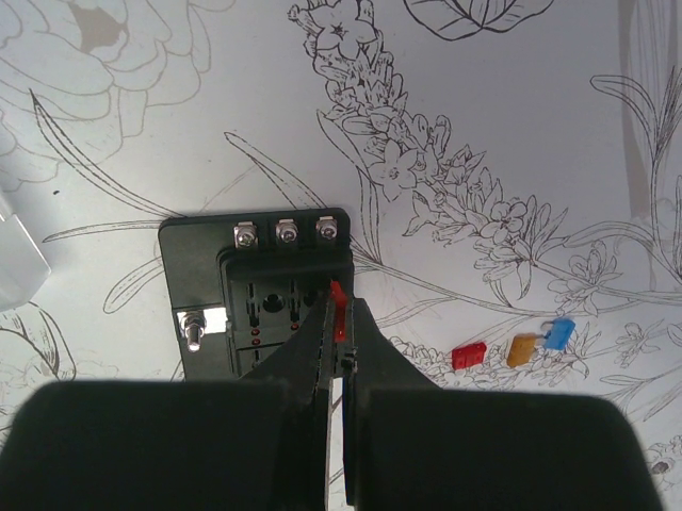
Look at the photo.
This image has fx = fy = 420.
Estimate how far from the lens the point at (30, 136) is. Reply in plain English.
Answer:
About 5.0 inches from the camera.
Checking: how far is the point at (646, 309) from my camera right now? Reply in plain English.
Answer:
It's 9.8 inches away.
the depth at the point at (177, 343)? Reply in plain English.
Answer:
6.9 inches, roughly.
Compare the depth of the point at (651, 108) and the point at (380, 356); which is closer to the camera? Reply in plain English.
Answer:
The point at (380, 356), I think.
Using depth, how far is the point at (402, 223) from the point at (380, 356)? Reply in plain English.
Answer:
Around 3.7 inches.
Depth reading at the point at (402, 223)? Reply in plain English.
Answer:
Close to 6.9 inches.
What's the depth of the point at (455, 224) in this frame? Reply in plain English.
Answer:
7.2 inches or so.
